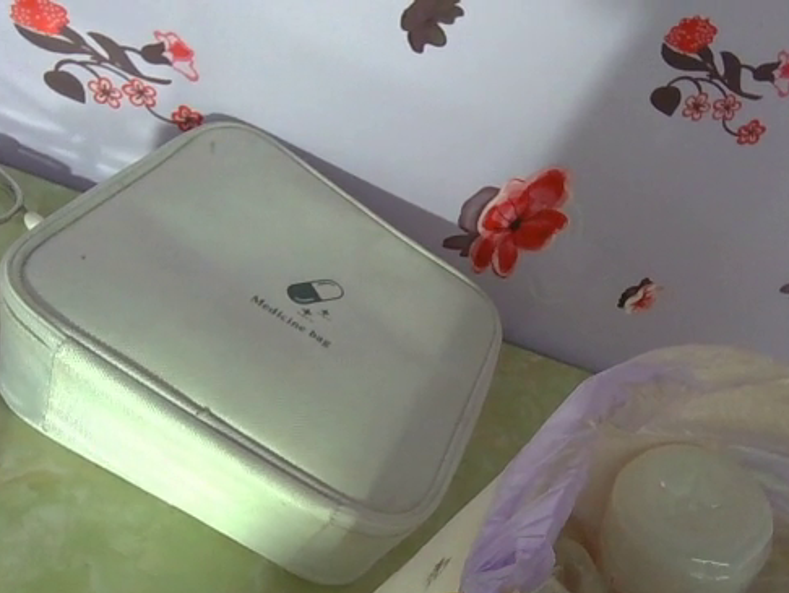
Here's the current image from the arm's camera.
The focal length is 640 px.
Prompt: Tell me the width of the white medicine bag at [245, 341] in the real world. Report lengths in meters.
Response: About 0.259 m across.

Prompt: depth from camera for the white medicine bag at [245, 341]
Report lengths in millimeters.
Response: About 352 mm.

